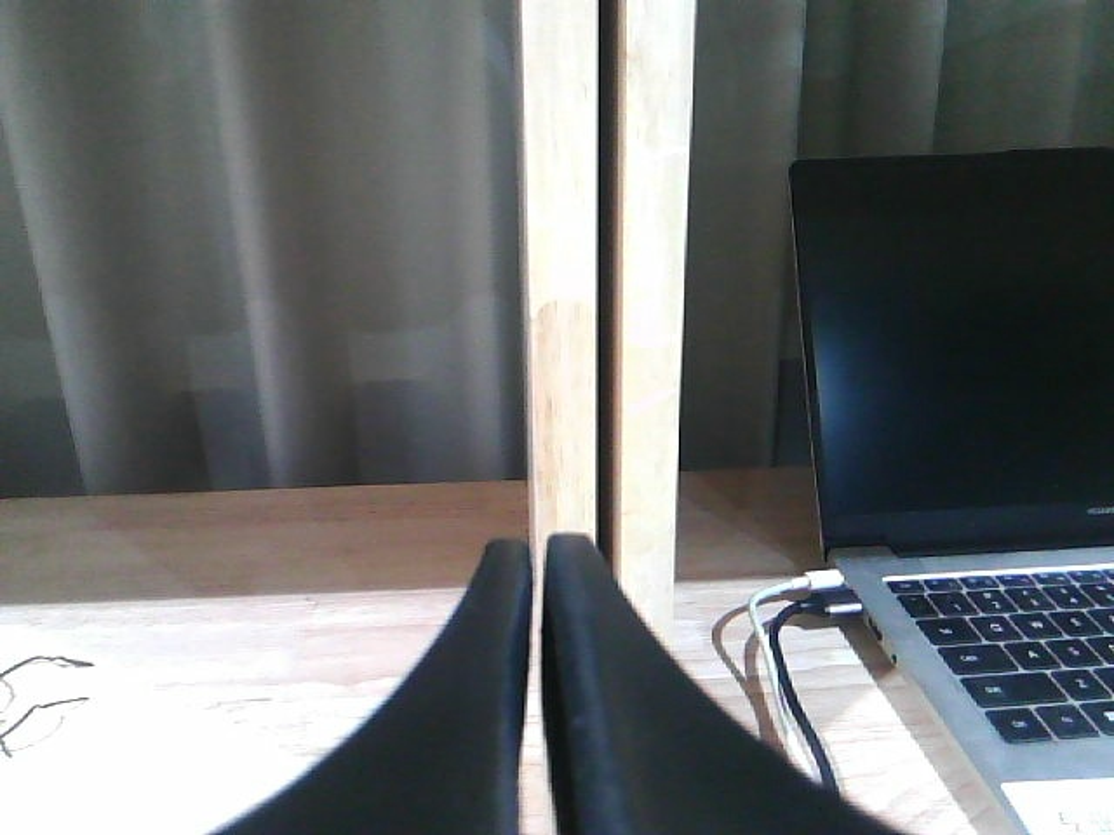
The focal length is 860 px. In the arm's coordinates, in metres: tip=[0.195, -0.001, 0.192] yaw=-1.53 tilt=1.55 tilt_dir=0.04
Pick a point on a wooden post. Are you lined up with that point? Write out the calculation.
Wooden post: at (651, 300)
Spot straight below the gripper: below the image
Gap right in the image ≈ 0.033 m
Gap up in the image ≈ 0.123 m
Image right, in the arm's axes = (cos(yaw), sin(yaw)) = (cos(-1.53), sin(-1.53)) = (0.041, -0.999)
Image up, in the arm's axes = (-sin(yaw), cos(yaw)) = (0.999, 0.041)
Move = gap right * image right + gap up * image up = 0.033 * (0.041, -0.999) + 0.123 * (0.999, 0.041) = (0.124, -0.028) m
Goal = tip + move = (0.195, -0.001) + (0.124, -0.028) = (0.319, -0.029) m
Length of the move = sqrt(0.124^2 + (-0.028)^2) = 0.127 m
Lined up (within 0.02 m)? 0.127 >= 0.02, so no
